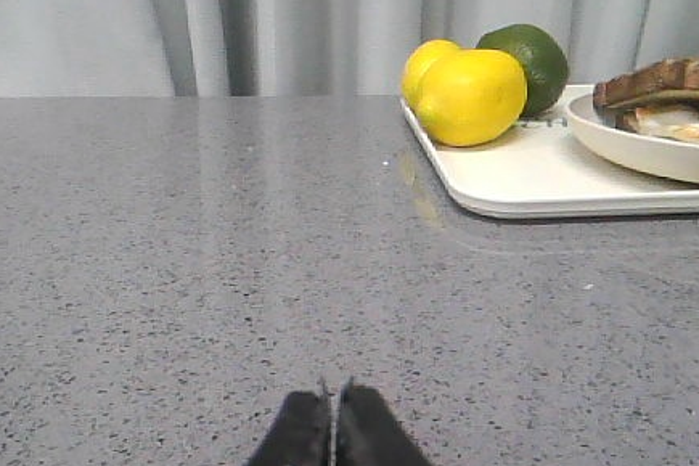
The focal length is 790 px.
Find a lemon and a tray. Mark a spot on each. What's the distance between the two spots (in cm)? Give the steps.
Lemon: pixel (473, 92), depth ≈ 50.4 cm
Tray: pixel (537, 172), depth ≈ 48.3 cm
Gap in the image plane ≈ 6.4 cm
Depth gap = 50.4 − 48.3 = 2.1 cm
Straight-line distance = √(gap in the image plane² + depth gap²) = √(6.4² + 2.1²) = 6.7 cm
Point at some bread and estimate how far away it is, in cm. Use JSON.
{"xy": [690, 79], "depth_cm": 45.4}
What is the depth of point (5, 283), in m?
0.360
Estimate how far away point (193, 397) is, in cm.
27.2
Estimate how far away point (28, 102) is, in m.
0.694
